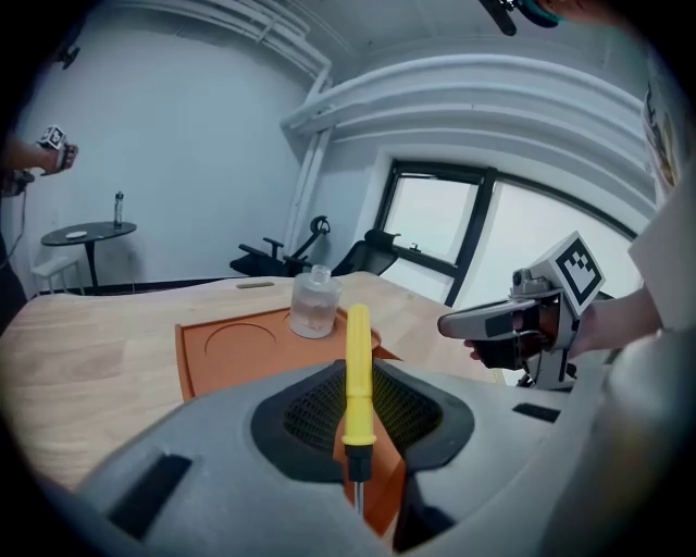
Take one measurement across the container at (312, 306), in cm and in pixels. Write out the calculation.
Actual size ~ 9.5 cm
Edges: (310, 337), (319, 266)
Size in the image = sqrt((319 - 310)**2 + (337 - 266)**2) = 72 px
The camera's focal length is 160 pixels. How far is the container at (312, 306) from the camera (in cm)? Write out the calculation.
Distance from the camera = focal length * actual size / size in the image = 160 * 9.5 / 72 = 21.1 cm
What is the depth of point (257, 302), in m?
0.370
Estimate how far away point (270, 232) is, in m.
1.841
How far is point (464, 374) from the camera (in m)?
0.299
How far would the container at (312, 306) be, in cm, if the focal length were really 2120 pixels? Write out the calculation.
Distance from the camera = focal length * actual size / size in the image = 2120 * 9.5 / 72 = 279.7 cm
